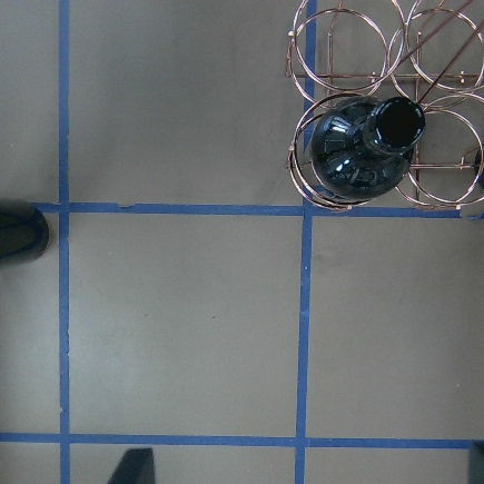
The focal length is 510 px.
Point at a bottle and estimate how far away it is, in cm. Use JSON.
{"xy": [369, 161], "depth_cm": 32.9}
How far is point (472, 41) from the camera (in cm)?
50.4
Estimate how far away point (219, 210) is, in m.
0.518
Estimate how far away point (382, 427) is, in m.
0.536
